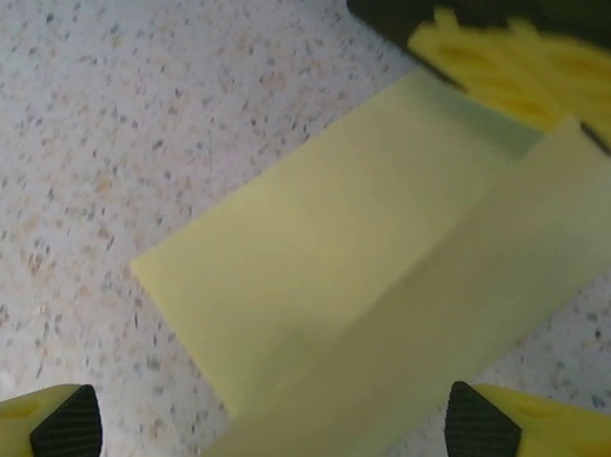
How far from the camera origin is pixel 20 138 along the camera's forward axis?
0.183 metres

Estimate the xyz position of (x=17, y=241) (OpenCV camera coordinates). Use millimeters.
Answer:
(-100, 4, 172)

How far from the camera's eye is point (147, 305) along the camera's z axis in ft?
0.553

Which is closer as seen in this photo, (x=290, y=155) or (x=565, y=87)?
(x=565, y=87)

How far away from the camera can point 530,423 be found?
0.248 feet

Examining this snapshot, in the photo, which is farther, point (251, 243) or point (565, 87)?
point (251, 243)

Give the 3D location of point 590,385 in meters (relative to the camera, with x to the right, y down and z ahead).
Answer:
(0.090, 0.050, 0.171)

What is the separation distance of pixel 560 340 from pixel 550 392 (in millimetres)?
17

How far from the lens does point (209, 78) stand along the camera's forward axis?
0.194m

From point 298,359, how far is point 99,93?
4.81 inches

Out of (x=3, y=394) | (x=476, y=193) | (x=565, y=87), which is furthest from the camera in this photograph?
(x=476, y=193)

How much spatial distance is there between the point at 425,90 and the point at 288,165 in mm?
60

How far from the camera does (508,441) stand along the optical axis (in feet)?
0.243

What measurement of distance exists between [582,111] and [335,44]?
13.1 centimetres

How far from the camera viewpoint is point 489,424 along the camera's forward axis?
0.080 meters

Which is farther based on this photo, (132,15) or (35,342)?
(132,15)

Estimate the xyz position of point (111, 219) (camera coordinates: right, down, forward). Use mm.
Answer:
(-68, -3, 176)

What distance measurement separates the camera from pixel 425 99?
0.197 m

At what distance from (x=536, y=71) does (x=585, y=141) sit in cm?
3.2

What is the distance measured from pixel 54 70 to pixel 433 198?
150 millimetres

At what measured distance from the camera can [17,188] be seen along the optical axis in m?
0.177

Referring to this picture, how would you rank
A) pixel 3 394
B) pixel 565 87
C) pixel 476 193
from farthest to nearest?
pixel 476 193 > pixel 3 394 > pixel 565 87

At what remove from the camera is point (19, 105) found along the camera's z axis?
186mm
